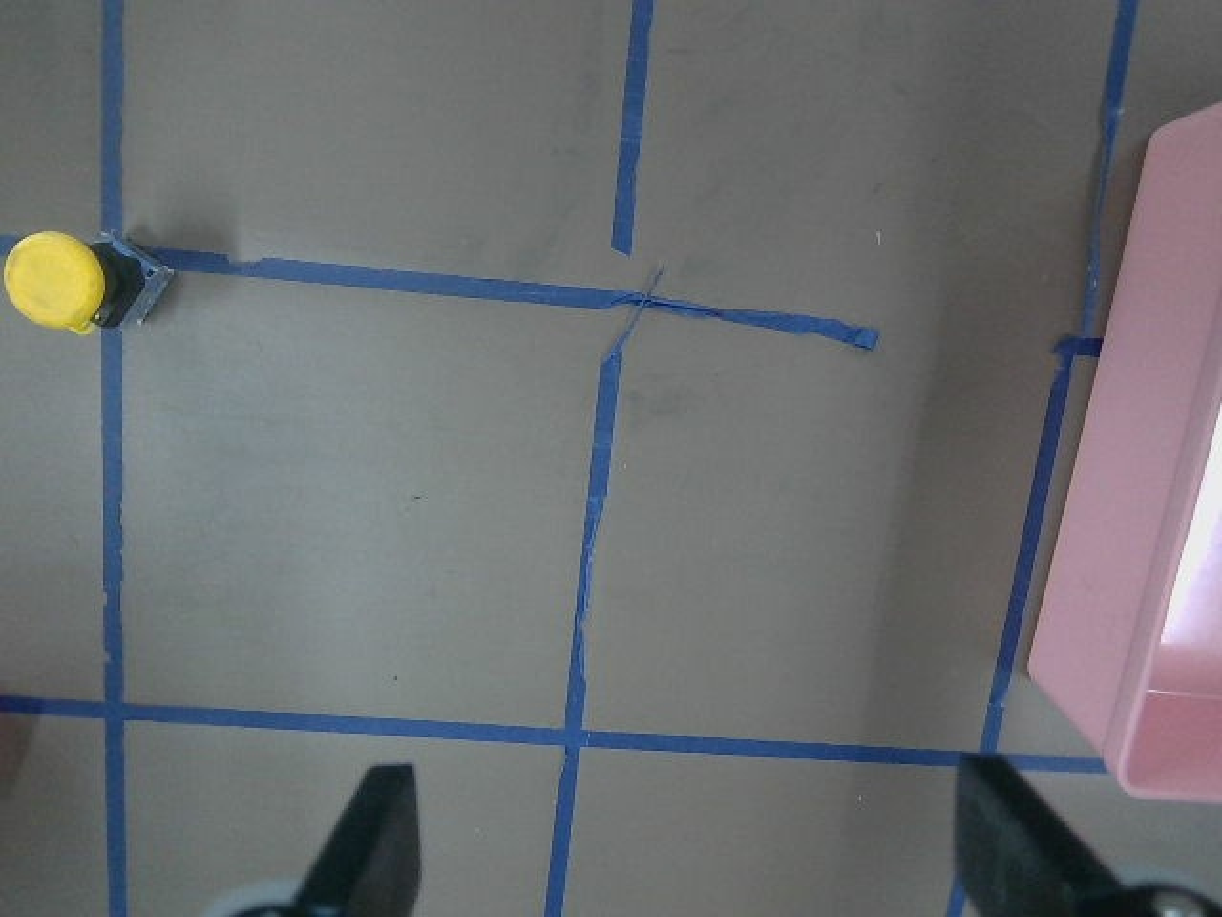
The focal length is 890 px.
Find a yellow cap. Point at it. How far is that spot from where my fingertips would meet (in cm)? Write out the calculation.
Where the fingertips would meet: pixel (680, 781), depth ~ 16.0 cm
Yellow cap: pixel (52, 272), depth ~ 35.3 cm
Forward = object depth - fingertip depth = 35.3 - 16.0 = 19.3 cm
Right of the fingertips ~ -23.6 cm
Down from the fingertips ~ -13.4 cm
Total distance = sqrt(forward**2 + right**2 + down**2) = sqrt(19.3**2 + (-23.6)**2 + (-13.4)**2) = 33.3 cm
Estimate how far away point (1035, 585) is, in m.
0.486
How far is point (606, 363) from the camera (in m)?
0.448
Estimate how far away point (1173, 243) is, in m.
0.410
